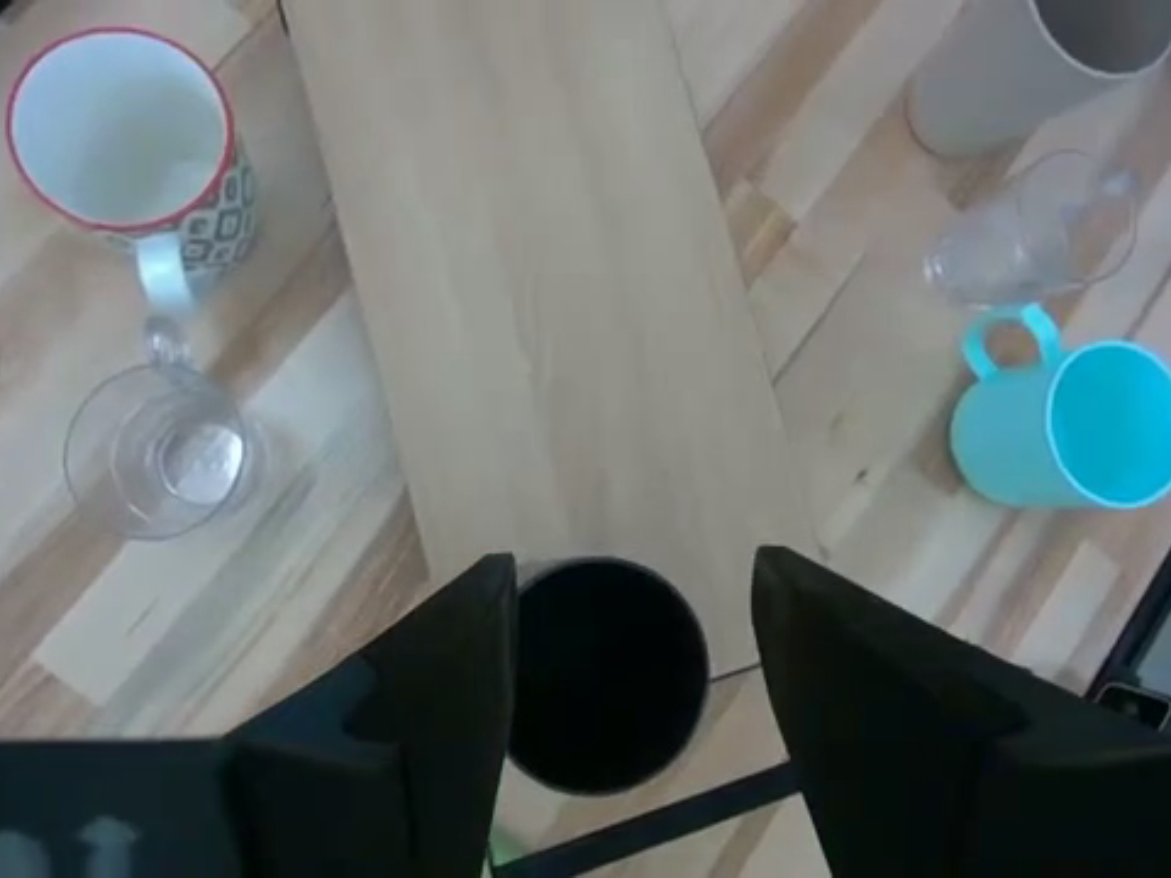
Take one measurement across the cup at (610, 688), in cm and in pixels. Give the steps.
Physical span ≈ 7.6 cm
Endpoints: (603, 793), (619, 560)
Span in the image = sqrt((619 - 603)^2 + (793 - 560)^2) = 234 px
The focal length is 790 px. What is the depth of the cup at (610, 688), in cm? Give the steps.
Depth = focal length * physical span / span in the image = 790 * 7.6 / 234 = 25.7 cm
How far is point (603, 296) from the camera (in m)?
0.406
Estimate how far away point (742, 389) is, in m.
0.415
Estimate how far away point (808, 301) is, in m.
0.473
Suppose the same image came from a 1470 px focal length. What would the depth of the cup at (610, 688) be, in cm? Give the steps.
Depth = focal length * physical span / span in the image = 1470 * 7.6 / 234 = 47.7 cm
